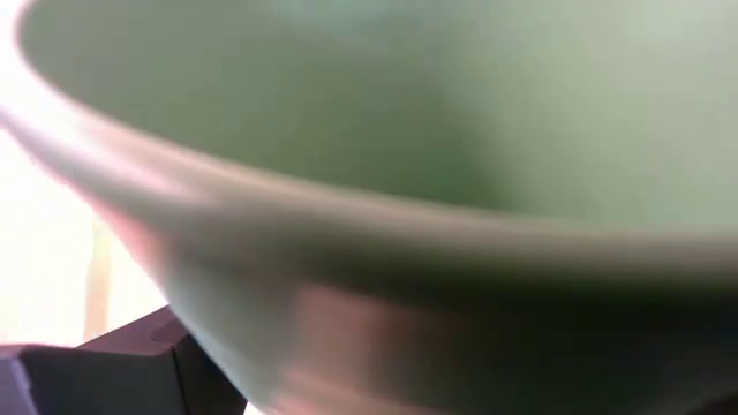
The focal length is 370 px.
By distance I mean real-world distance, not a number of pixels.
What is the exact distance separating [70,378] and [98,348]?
0.94 inches

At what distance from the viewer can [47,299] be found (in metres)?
0.231

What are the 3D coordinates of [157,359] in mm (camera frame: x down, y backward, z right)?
(21, -53, -31)

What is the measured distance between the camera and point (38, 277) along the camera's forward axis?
24.5 centimetres

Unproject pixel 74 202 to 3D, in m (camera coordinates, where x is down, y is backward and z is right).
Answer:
(-0.007, -0.318, -0.255)

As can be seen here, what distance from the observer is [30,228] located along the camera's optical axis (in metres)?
0.283

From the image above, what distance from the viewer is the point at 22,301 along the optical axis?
8.94 inches

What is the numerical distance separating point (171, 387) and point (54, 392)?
0.020m

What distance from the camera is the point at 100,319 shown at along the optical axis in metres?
0.222

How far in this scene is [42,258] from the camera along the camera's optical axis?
25.8 centimetres

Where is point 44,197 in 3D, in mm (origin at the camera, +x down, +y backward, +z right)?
(-12, -319, -283)

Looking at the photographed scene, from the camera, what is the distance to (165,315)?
0.227ft

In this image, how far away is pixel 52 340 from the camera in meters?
0.208

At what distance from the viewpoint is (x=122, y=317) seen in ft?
0.740
